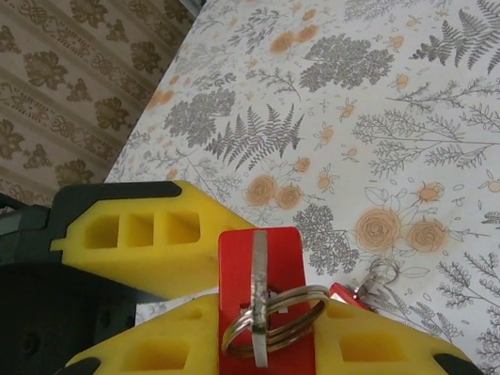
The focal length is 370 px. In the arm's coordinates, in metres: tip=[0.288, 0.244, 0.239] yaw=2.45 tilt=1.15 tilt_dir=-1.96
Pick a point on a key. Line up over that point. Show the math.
Key: at (258, 278)
Where the gripper would land: (265, 314)
Error right in the picture ≈ 0.014 m
Error up in the picture ≈ 0.000 m
Picture right, in the arm's axes = (cos(yaw), sin(yaw)) = (cos(2.45), sin(2.45)) = (-0.770, 0.638)
Picture up, in the arm's axes = (-sin(yaw), cos(yaw)) = (-0.638, -0.770)
Move = error right × picture right + error up × picture up = 0.014 × (-0.770, 0.638) + 0.000 × (-0.638, -0.770) = (-0.011, 0.009) m
Goal = tip + move = (0.288, 0.244) + (-0.011, 0.009) = (0.277, 0.253) m
Distance to move = √((-0.011)² + 0.009²) = 0.014 m
Lined up already (within 0.02 m)? 0.014 < 0.02, so yes
